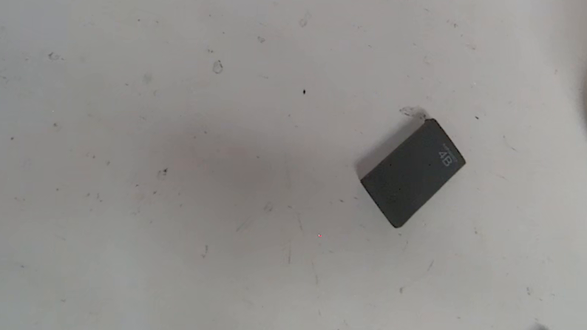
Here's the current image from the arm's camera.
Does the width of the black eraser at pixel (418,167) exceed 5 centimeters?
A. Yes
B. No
B
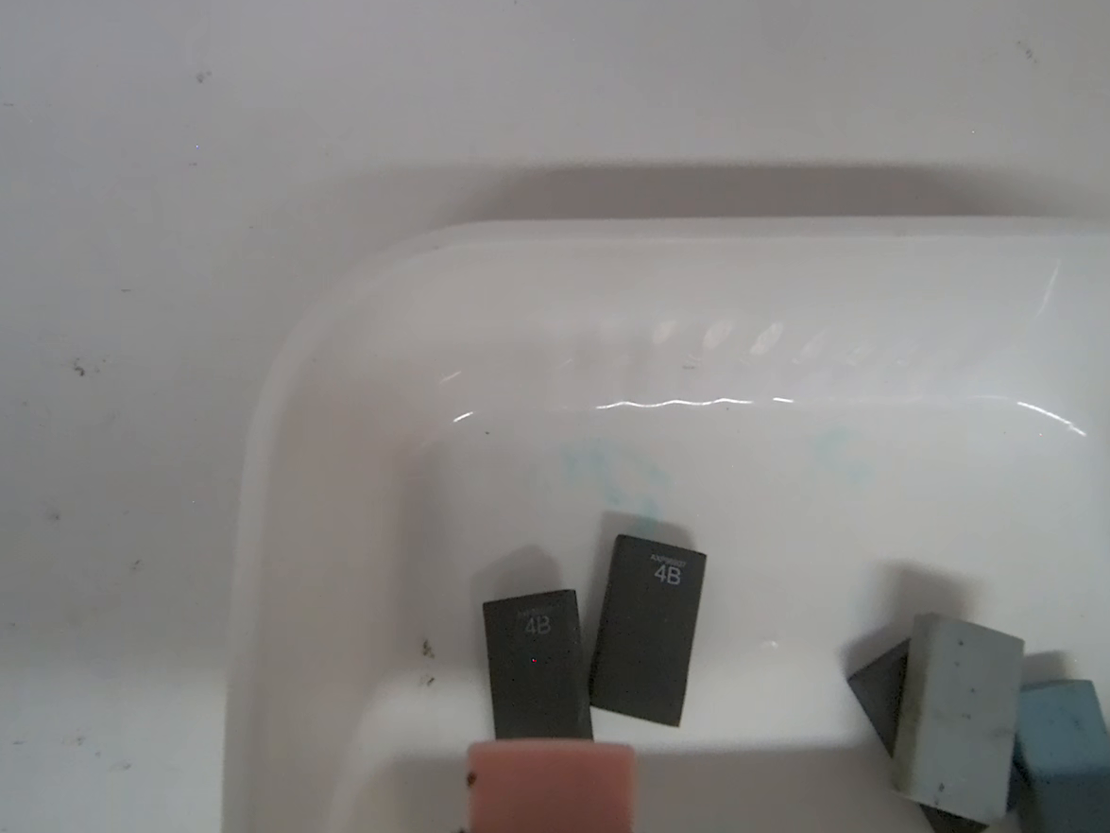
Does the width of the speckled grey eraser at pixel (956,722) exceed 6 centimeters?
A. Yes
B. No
B
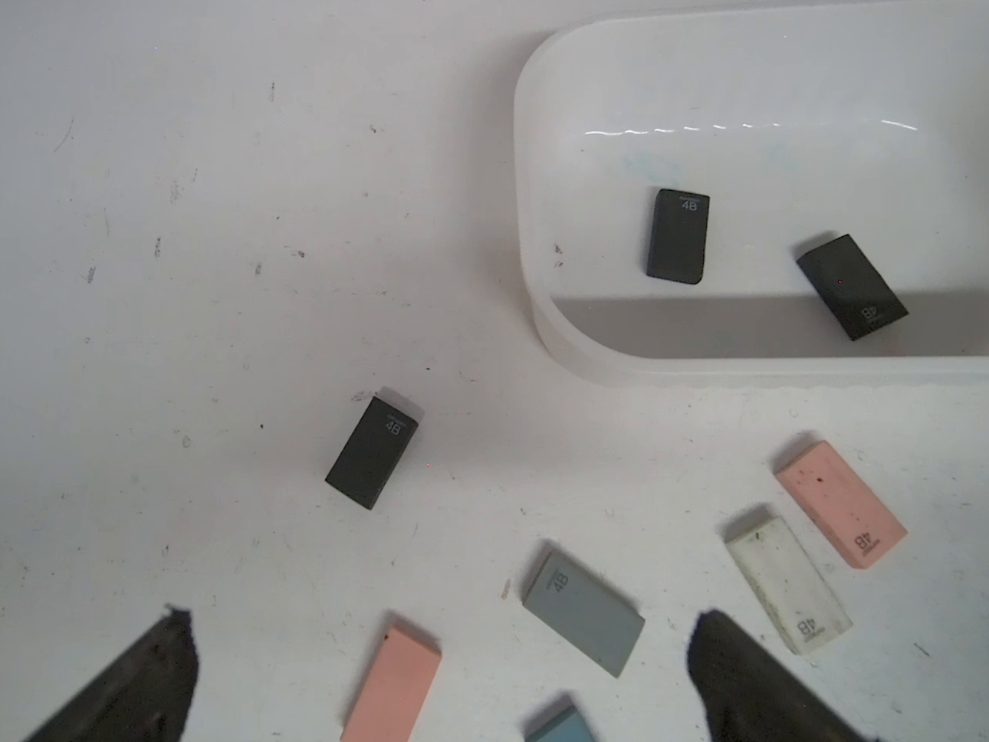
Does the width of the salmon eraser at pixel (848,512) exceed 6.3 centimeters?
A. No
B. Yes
A
